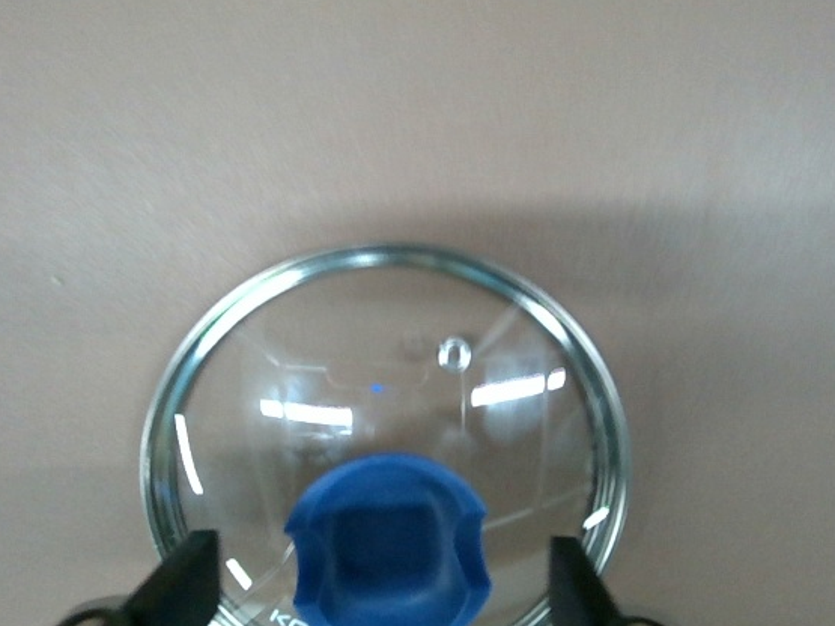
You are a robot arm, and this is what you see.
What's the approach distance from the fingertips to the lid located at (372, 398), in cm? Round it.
roughly 5 cm

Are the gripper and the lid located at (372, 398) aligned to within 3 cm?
no

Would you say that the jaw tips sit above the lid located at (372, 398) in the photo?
no

